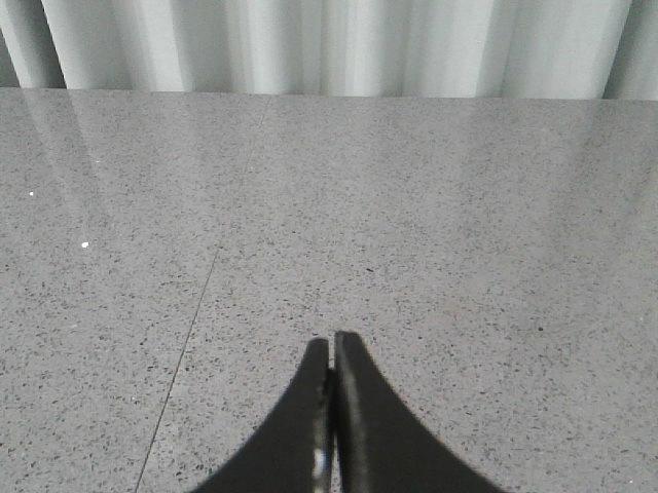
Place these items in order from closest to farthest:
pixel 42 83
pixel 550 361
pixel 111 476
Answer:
pixel 111 476 → pixel 550 361 → pixel 42 83

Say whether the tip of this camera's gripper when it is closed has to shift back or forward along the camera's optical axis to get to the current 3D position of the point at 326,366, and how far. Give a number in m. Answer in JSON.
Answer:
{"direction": "back", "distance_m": 0.019}

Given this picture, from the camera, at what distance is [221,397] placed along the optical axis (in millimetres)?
302

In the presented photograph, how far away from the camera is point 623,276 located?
15.38 inches

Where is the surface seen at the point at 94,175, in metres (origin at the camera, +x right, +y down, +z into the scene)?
(-0.232, -0.060, 0.510)

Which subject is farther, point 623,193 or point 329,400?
point 623,193

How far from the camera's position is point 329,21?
0.640 metres

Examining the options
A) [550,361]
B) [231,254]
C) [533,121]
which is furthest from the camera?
[533,121]

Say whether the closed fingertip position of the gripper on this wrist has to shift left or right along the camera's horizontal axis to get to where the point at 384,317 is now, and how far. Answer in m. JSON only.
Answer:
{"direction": "right", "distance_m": 0.038}

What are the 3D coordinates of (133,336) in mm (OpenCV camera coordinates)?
(-128, 68, 340)

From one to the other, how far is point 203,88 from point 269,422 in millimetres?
681

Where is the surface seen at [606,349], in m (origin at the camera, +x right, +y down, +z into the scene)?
(0.183, 0.075, 0.333)

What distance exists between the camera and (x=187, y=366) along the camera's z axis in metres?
0.320

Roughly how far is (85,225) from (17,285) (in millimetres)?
79

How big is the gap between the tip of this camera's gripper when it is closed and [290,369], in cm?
21.0

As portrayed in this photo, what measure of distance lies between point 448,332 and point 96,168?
1.268 ft

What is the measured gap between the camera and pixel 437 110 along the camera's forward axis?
2.109ft

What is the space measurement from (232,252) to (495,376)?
0.218 meters

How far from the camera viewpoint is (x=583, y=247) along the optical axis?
42.0 cm

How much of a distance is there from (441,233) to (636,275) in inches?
5.87

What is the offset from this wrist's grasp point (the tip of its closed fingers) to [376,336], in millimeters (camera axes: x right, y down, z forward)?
(31, 37, 224)

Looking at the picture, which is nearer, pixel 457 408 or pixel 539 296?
pixel 457 408

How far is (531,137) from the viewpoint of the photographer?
0.582m

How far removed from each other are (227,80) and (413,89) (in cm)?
25.9

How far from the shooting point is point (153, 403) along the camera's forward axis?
0.981 feet

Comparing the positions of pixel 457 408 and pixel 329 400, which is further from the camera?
pixel 457 408

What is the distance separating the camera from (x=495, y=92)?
2.273 feet
